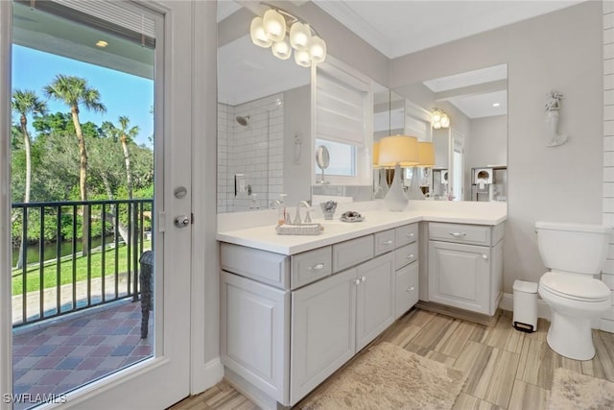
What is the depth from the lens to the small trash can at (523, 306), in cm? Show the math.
Edge pixels: (525, 280), (525, 332)
Real size across the line of sight ≈ 38.3 cm
Size in pixels = 332 - 280 = 52 px
Focal length ≈ 300 px
Depth = focal length × real size / size in pixels = 300 × 38.3 / 52 = 221.0 cm
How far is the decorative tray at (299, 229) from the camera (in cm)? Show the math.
Edge pixels: (275, 229), (323, 229)
Real size across the line of sight ≈ 25.6 cm
Size in pixels = 323 - 275 = 48 px
Depth = focal length × real size / size in pixels = 300 × 25.6 / 48 = 160.0 cm
